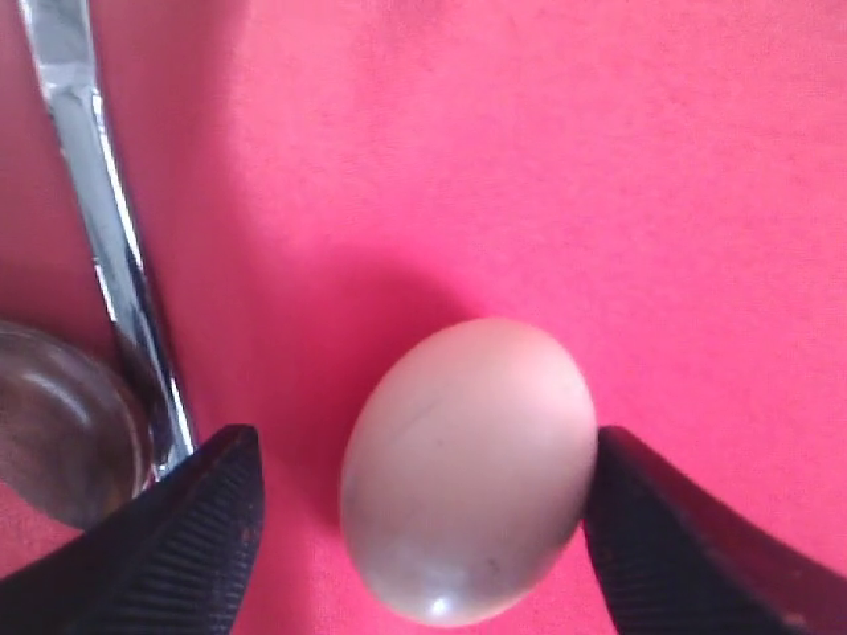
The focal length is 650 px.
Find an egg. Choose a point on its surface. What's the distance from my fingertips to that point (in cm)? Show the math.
Where the fingertips would meet: pixel (429, 475), depth ~ 12.0 cm
Egg: pixel (471, 453), depth ~ 10.0 cm
Forward = object depth - fingertip depth = 10.0 - 12.0 = -2.0 cm
Right of the fingertips ~ 0.6 cm
Down from the fingertips ~ -0.9 cm
Total distance = sqrt(forward**2 + right**2 + down**2) = sqrt((-2.0)**2 + 0.6**2 + (-0.9)**2) = 2.3 cm
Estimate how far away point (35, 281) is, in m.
0.136
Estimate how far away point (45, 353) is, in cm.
13.2
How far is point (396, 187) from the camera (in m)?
0.118
